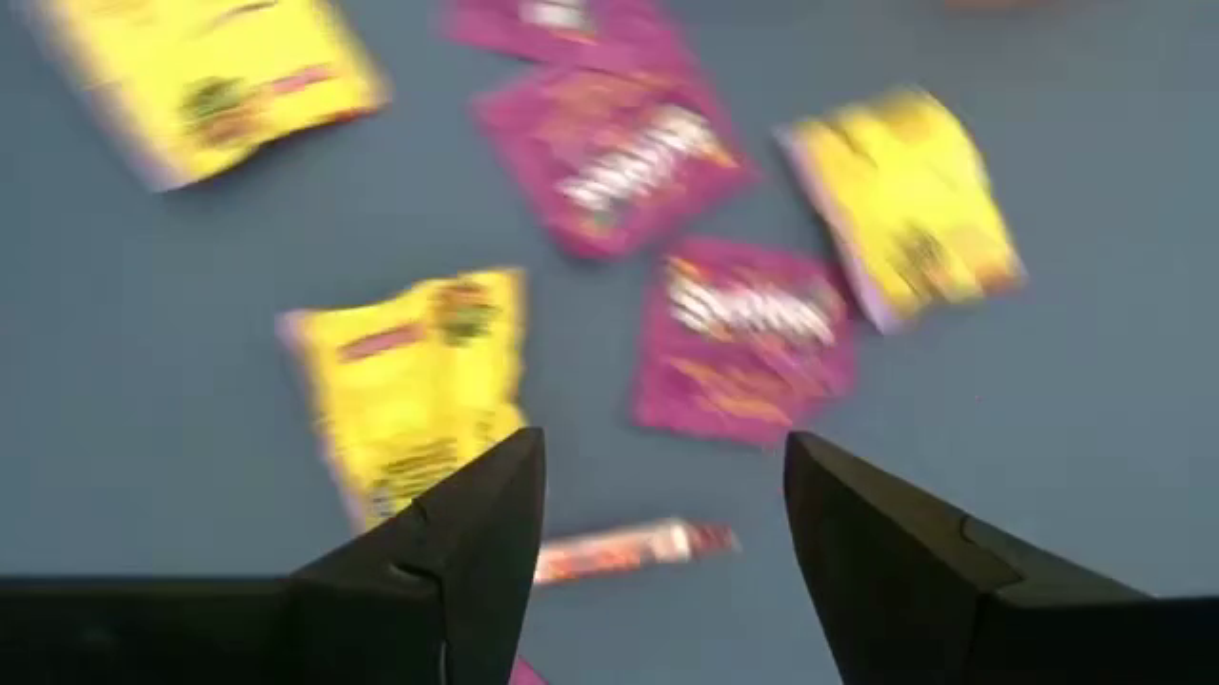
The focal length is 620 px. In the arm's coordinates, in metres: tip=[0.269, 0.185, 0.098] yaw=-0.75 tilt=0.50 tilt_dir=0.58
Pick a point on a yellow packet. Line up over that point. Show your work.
Yellow packet: at (412, 389)
Where the gripper would land: (604, 436)
Offset right in the image ~ -0.062 m
Offset up in the image ~ 0.016 m
Image right, in the arm's axes = (cos(yaw), sin(yaw)) = (cos(-0.75), sin(-0.75)) = (0.732, -0.682)
Image up, in the arm's axes = (-sin(yaw), cos(yaw)) = (0.682, 0.732)
Move = offset right * image right + offset up * image up = -0.062 * (0.732, -0.682) + 0.016 * (0.682, 0.732) = (-0.034, 0.054) m
Target = tip + move = (0.269, 0.185) + (-0.034, 0.054) = (0.235, 0.239) m
Length of the move = sqrt((-0.034)**2 + 0.054**2) = 0.064 m
Lined up to begin with (within 0.02 m)? 0.064 >= 0.02, so no
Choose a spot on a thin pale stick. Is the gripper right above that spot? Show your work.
Thin pale stick: at (614, 552)
Where the gripper would land: (604, 436)
Offset right in the image ~ 0.002 m
Offset up in the image ~ -0.038 m
Image right, in the arm's axes = (cos(yaw), sin(yaw)) = (cos(-0.75), sin(-0.75)) = (0.732, -0.682)
Image up, in the arm's axes = (-sin(yaw), cos(yaw)) = (0.682, 0.732)
Move = offset right * image right + offset up * image up = 0.002 * (0.732, -0.682) + (-0.038) * (0.682, 0.732) = (-0.024, -0.029) m
Target = tip + move = (0.269, 0.185) + (-0.024, -0.029) = (0.245, 0.156) m
Length of the move = sqrt((-0.024)**2 + (-0.029)**2) = 0.038 m
Lined up (within 0.02 m)? 0.038 >= 0.02, so no
